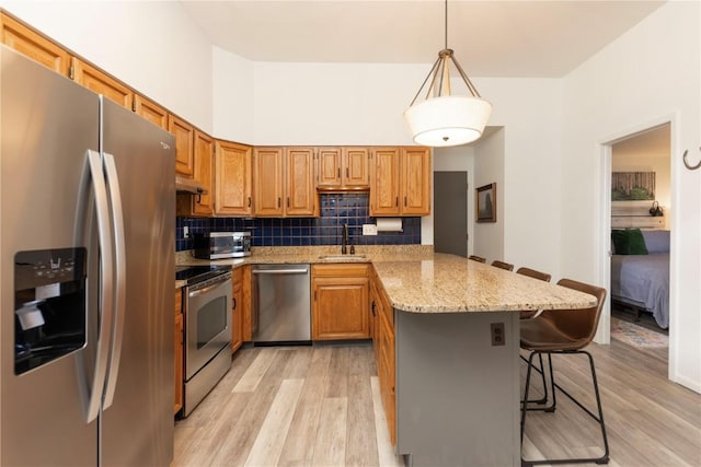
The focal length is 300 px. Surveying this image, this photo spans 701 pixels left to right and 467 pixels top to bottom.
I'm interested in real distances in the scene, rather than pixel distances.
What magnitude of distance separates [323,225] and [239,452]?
7.70 ft

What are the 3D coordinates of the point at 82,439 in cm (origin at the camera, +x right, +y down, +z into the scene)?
(-82, 63, 92)

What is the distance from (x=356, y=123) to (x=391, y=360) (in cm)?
271

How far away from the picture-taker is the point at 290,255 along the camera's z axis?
3490mm

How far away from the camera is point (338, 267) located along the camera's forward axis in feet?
9.97

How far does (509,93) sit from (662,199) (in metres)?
4.49

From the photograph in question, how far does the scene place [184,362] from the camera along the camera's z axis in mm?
1896

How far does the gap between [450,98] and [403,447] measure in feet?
5.58

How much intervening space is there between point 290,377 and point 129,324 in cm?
162

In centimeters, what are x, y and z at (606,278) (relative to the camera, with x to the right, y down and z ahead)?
(263, 46, 308)

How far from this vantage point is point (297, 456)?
161cm

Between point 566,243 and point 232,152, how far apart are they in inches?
155

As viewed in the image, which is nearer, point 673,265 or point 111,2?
point 111,2

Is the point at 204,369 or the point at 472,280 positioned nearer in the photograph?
the point at 472,280

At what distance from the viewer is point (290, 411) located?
6.55ft

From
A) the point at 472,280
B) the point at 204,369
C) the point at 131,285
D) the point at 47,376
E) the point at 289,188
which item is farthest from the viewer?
the point at 289,188

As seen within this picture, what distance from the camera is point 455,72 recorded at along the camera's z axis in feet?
11.5

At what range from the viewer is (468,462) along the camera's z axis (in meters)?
1.40

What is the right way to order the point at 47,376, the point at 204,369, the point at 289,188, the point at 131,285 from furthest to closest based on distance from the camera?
the point at 289,188 → the point at 204,369 → the point at 131,285 → the point at 47,376

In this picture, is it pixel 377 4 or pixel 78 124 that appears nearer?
pixel 78 124

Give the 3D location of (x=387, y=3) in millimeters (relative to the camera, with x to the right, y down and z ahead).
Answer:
(301, -1884, 2455)

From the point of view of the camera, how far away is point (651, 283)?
136 inches

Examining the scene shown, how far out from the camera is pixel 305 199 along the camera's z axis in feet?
10.9
